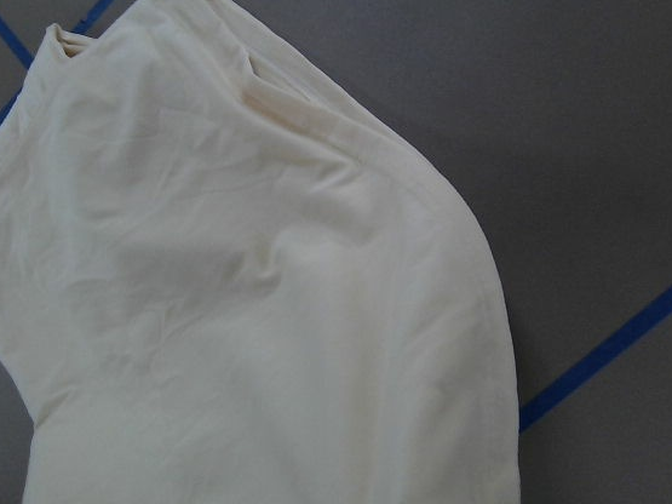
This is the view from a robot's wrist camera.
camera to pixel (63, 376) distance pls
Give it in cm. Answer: 37 centimetres
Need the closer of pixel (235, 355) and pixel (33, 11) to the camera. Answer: pixel (235, 355)
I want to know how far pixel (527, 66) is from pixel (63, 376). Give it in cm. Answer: 35 centimetres
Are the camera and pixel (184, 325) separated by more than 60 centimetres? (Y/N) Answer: N
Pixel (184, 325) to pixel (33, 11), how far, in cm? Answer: 28 centimetres
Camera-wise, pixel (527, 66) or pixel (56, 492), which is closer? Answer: pixel (527, 66)
